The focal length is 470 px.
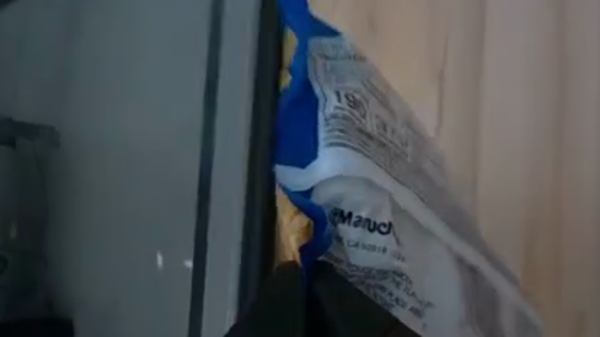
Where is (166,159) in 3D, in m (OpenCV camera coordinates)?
(-0.520, -0.035, 1.803)

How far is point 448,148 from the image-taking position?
25.8 cm

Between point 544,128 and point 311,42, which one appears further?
point 544,128

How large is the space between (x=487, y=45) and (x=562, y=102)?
0.048 m

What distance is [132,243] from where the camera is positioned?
188.0 cm

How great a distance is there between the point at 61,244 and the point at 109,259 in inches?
18.10

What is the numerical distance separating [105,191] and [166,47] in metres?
0.696

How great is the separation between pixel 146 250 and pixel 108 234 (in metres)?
0.297

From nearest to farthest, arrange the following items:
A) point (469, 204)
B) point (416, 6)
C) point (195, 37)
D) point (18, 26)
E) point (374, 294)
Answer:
point (374, 294)
point (469, 204)
point (416, 6)
point (195, 37)
point (18, 26)

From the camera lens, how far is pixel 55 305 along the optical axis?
222.5 centimetres

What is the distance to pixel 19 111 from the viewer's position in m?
2.736

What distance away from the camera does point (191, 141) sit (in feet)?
5.668

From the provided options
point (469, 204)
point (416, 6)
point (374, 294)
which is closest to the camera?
point (374, 294)

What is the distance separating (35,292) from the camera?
2.383 m

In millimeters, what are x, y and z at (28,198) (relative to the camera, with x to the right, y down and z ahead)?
(-1536, 166, 2543)

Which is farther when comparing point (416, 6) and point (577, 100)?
point (416, 6)

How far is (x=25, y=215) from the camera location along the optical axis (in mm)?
2548

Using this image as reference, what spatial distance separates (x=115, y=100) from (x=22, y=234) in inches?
43.58

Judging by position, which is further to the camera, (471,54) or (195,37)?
(195,37)

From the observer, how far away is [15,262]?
256.9 centimetres

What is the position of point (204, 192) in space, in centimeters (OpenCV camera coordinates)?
(-34.2, 8.6, 165.0)

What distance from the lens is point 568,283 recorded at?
216 millimetres

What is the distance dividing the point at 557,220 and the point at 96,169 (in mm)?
2173
